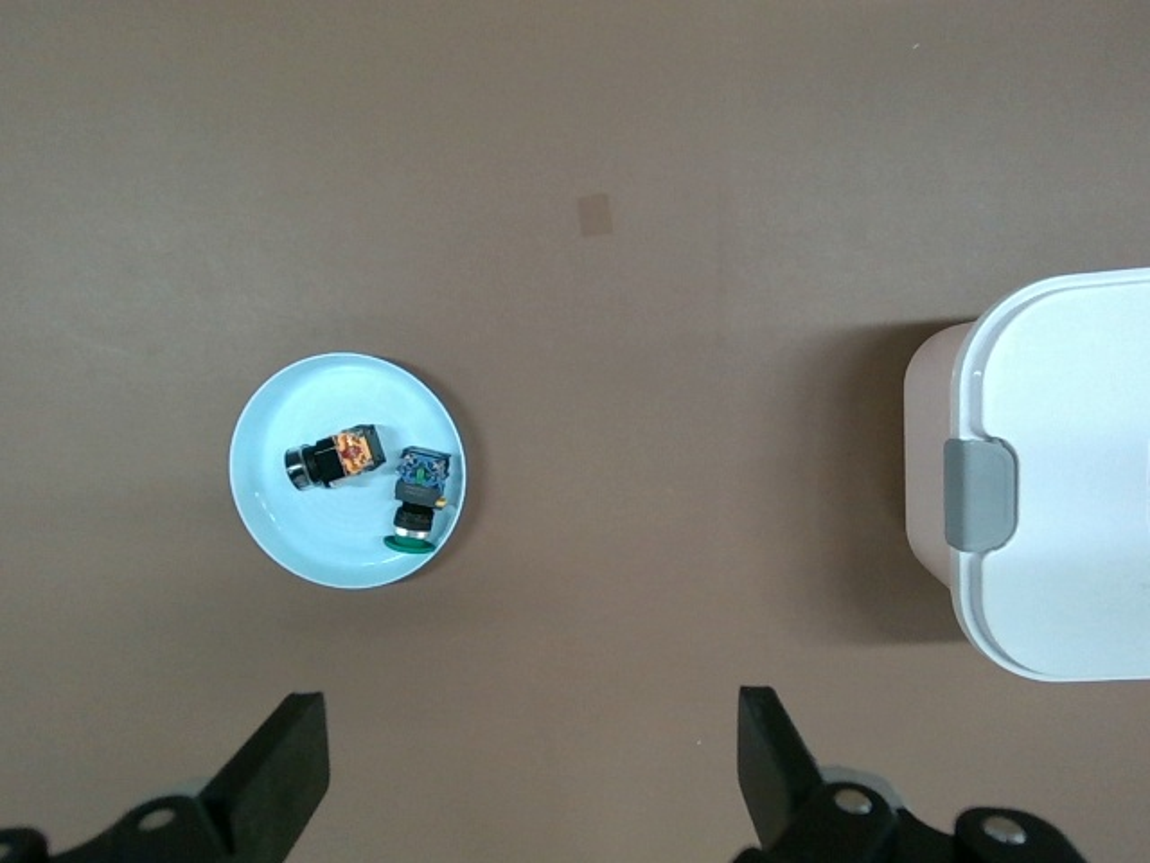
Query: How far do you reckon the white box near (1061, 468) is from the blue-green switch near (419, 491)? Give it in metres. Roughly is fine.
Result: around 0.41 metres
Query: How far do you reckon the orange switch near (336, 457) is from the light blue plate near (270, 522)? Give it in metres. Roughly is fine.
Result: around 0.09 metres
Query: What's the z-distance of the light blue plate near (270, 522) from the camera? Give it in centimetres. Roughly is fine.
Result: around 56 centimetres
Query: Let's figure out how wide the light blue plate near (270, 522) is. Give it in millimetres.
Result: around 185 millimetres
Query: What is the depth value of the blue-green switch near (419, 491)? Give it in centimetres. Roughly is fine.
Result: around 52 centimetres
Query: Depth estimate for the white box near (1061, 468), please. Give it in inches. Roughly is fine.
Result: around 15 inches
